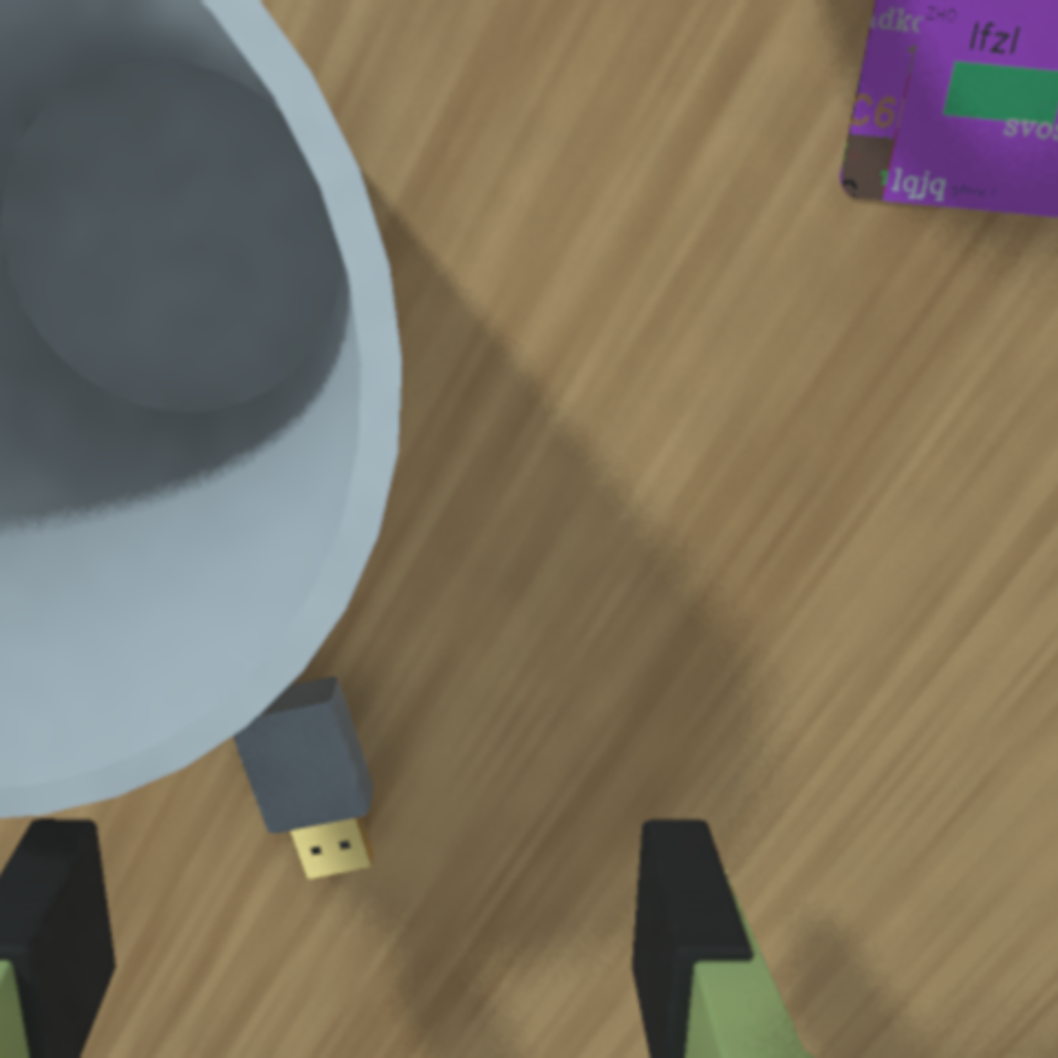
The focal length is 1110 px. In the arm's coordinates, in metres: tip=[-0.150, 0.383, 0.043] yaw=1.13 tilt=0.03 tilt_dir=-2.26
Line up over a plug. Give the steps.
Plug: pixel (311, 776)
Where the gripper would land: (409, 654)
Gap right in the picture ≈ -0.016 m
Gap up in the picture ≈ -0.018 m
Picture right, in the arm's axes = (cos(yaw), sin(yaw)) = (cos(1.13), sin(1.13)) = (0.427, 0.904)
Picture up, in the arm's axes = (-sin(yaw), cos(yaw)) = (-0.904, 0.427)
Move = gap right × picture right + gap up × picture up = -0.016 × (0.427, 0.904) + (-0.018) × (-0.904, 0.427) = (0.009, -0.022) m
Goal = tip + move = (-0.150, 0.383) + (0.009, -0.022) = (-0.141, 0.361) m
Length of the move = √(0.009² + (-0.022)²) = 0.024 m
Lined up before the move (within 0.02 m)? 0.024 ≥ 0.02, so no
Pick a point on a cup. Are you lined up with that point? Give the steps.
Cup: pixel (49, 393)
Where the gripper would land: (409, 654)
Gap right in the picture ≈ -0.050 m
Gap up in the picture ≈ 0.048 m
Picture right, in the arm's axes = (cos(yaw), sin(yaw)) = (cos(1.13), sin(1.13)) = (0.427, 0.904)
Picture up, in the arm's axes = (-sin(yaw), cos(yaw)) = (-0.904, 0.427)
Move = gap right × picture right + gap up × picture up = -0.050 × (0.427, 0.904) + 0.048 × (-0.904, 0.427) = (-0.065, -0.025) m
Goal = tip + move = (-0.150, 0.383) + (-0.065, -0.025) = (-0.215, 0.358) m
Length of the move = √((-0.065)² + (-0.025)²) = 0.070 m
Lined up (within 0.02 m)? 0.070 ≥ 0.02, so no
